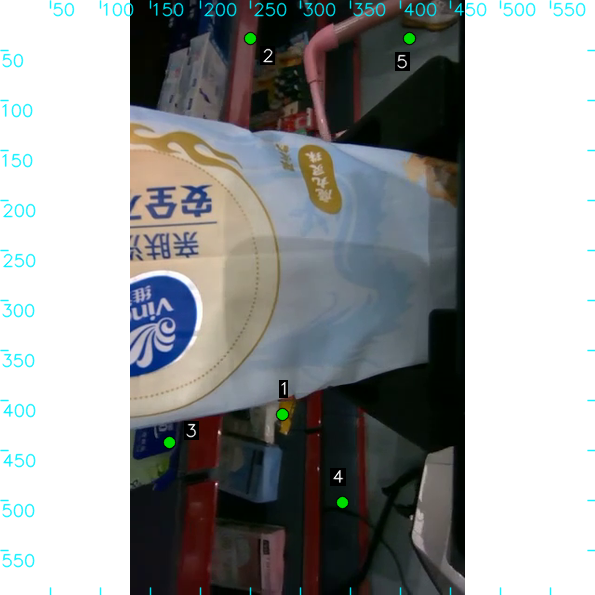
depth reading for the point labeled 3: 34.6 centimetres.
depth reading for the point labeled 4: 105.5 centimetres.
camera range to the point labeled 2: 56.6 centimetres.
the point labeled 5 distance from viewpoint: 145.1 centimetres.
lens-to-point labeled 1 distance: 74.9 centimetres.
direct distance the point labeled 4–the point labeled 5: 197.5 centimetres.
